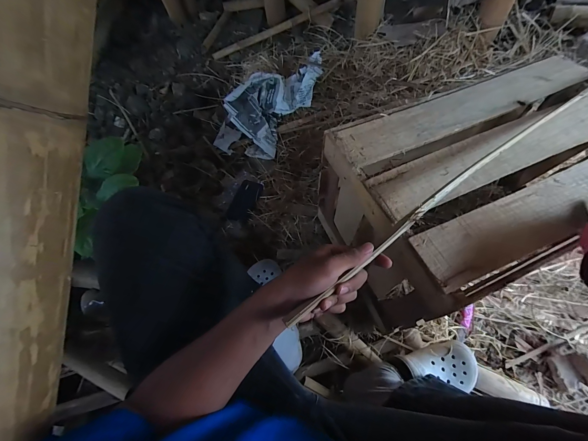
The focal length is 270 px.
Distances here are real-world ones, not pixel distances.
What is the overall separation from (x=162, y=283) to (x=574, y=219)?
0.635 meters

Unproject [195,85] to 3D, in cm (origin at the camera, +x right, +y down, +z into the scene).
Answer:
(-46.3, -63.5, 127.4)

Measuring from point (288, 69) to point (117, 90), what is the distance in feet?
2.630

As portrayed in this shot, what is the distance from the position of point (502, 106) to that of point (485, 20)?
77.7 centimetres

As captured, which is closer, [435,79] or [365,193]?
[365,193]

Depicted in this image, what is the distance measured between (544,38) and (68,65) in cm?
149.4

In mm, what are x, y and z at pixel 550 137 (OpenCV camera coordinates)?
(479, -154, 505)

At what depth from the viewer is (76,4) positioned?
205 mm

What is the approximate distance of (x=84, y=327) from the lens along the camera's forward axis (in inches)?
29.55

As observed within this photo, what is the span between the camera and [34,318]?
0.259 metres

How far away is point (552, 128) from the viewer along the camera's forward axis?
1.700 ft

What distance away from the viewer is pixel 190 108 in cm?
119.1

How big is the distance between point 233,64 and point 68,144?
1.325 meters

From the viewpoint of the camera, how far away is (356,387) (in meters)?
0.604

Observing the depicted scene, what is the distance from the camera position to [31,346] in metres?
0.266

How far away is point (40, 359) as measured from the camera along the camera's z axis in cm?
27.7

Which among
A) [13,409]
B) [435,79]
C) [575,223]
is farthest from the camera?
[435,79]

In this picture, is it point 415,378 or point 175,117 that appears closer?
point 415,378

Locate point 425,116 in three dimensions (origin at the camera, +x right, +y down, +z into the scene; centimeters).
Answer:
(25.8, -20.5, 53.3)

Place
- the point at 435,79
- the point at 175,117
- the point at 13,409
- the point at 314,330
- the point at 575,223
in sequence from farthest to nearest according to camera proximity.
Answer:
the point at 175,117
the point at 435,79
the point at 314,330
the point at 575,223
the point at 13,409

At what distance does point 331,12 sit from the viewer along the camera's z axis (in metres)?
1.521

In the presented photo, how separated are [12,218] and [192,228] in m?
0.191

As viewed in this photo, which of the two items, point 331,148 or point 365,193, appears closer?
point 365,193
